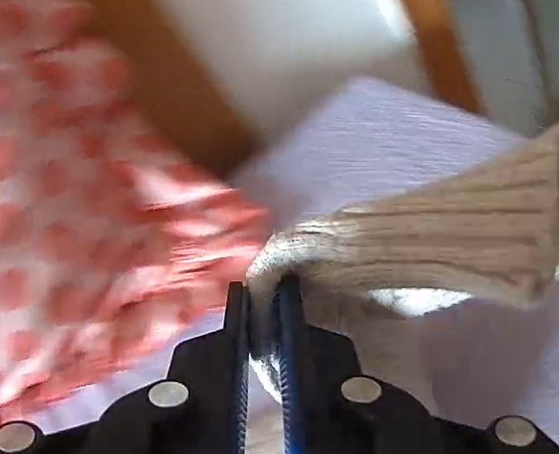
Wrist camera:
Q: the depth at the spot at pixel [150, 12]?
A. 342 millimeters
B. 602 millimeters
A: A
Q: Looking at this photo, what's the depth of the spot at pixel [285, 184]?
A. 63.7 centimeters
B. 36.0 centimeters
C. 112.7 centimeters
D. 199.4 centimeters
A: B
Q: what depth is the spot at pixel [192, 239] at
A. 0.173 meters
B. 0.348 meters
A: B
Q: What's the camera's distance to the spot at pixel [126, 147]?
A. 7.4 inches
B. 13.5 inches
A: B
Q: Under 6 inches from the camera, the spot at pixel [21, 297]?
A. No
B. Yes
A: A
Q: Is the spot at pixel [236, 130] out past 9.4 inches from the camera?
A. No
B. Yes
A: B
